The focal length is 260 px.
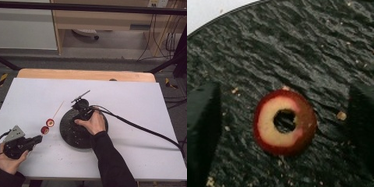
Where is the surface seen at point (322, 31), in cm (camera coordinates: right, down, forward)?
(2.0, -3.1, 12.8)

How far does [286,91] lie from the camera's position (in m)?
0.117

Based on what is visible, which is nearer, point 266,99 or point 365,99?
point 365,99

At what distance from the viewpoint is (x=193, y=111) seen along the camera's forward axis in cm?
7.4

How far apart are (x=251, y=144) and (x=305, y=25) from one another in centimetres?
6.5

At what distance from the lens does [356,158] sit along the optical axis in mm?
125

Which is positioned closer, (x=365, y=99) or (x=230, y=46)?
(x=365, y=99)

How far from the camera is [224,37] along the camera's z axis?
13.0 cm

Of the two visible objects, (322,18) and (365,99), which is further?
(322,18)

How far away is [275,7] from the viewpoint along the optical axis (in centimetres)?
12.8

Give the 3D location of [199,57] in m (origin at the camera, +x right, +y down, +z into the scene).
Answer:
(-0.042, -0.018, 0.130)

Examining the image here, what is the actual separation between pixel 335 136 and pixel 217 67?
0.068 meters

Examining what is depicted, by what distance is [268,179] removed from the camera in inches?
5.01

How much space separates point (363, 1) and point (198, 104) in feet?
0.304

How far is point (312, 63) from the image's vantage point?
0.426 ft

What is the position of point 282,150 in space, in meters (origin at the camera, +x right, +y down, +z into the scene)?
(0.001, 0.024, 0.113)

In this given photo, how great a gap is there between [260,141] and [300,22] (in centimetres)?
6.1

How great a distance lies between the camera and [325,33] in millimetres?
128

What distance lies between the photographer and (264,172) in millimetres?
128

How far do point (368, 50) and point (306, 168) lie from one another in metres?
0.064
